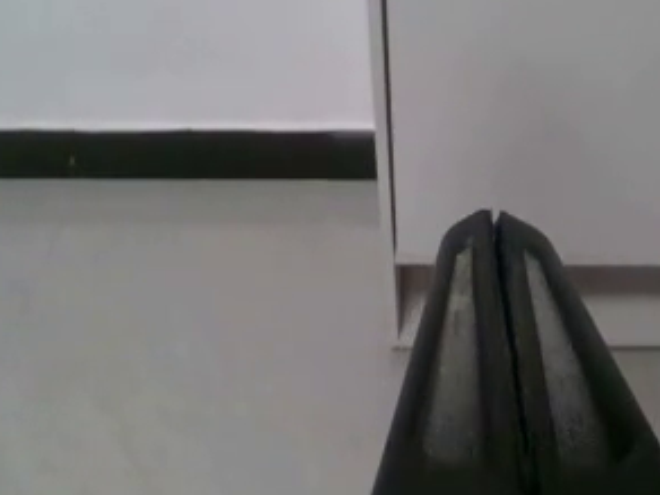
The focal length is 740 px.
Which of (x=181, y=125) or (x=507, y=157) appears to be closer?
(x=507, y=157)

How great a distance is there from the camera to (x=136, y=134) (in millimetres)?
789

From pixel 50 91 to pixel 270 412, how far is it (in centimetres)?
39.0

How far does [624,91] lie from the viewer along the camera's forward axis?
449mm

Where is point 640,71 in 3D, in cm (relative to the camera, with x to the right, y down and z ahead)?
(19.1, -10.9, 43.7)

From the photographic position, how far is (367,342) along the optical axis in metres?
0.685

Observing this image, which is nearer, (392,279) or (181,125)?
(392,279)

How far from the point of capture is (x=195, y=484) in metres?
0.616

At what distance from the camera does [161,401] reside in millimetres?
668

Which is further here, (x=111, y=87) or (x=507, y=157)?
(x=111, y=87)

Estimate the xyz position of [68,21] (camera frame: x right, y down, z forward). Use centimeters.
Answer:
(-23.6, -20.6, 71.8)

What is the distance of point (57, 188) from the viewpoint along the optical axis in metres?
0.835

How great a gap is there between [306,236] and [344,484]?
26.5cm

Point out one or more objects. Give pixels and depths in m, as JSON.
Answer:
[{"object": "floor", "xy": [53, 419], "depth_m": 0.668}]

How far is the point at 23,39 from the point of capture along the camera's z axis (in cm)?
73.7

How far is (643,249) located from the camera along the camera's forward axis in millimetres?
553

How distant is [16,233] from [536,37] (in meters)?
0.587

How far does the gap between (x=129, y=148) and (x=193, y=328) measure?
21.3cm
